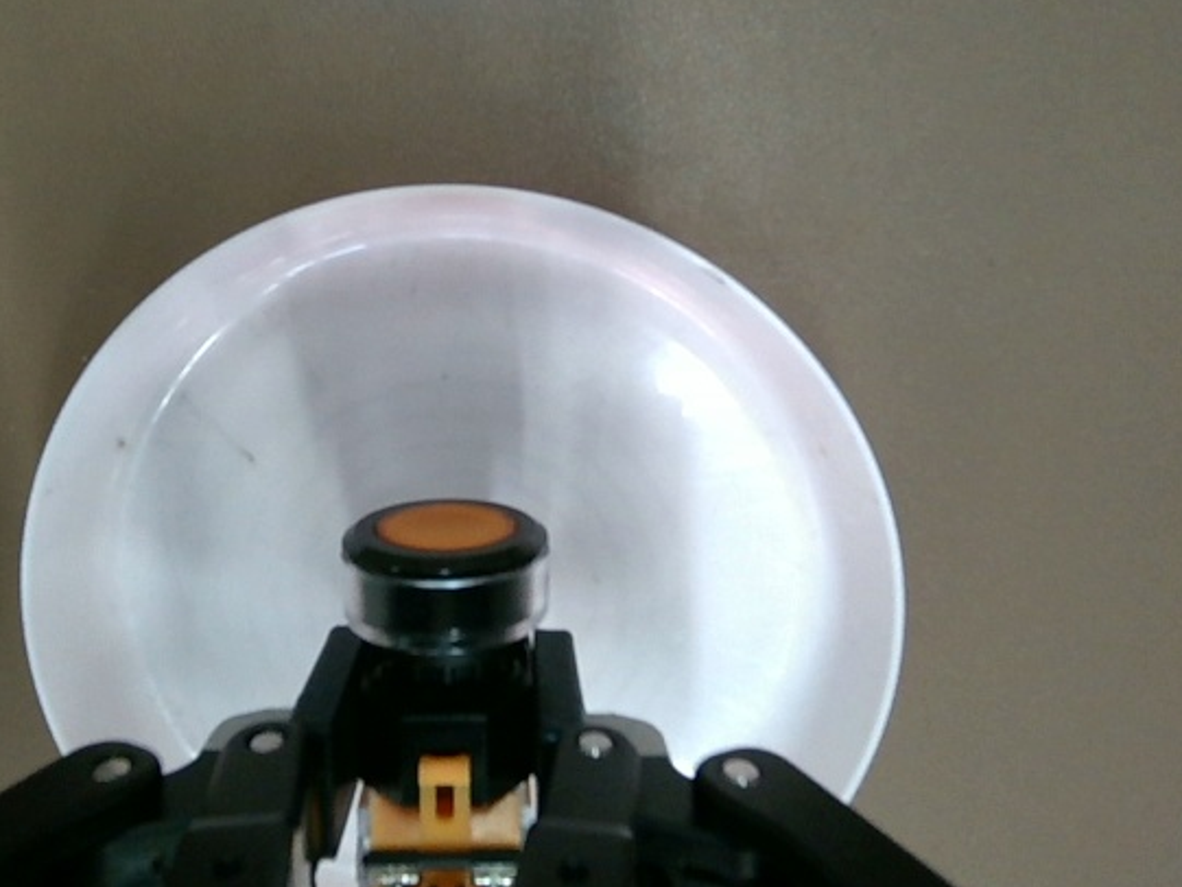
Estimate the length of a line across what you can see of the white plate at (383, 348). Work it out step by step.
Actual size ≈ 17.6 cm
Edge pixels: (39, 465), (888, 501)
Size in pixels = √((888 − 39)² + (501 − 465)²) = 850 px
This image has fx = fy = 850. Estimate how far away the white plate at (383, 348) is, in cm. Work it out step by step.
Distance from the camera = focal length × actual size ÷ size in pixels = 850 × 17.6 ÷ 850 = 17.6 cm
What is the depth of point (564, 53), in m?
0.170
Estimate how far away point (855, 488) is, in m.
0.175
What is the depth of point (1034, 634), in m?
0.193
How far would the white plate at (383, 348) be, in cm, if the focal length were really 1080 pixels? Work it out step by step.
Distance from the camera = focal length × actual size ÷ size in pixels = 1080 × 17.6 ÷ 850 = 22.4 cm
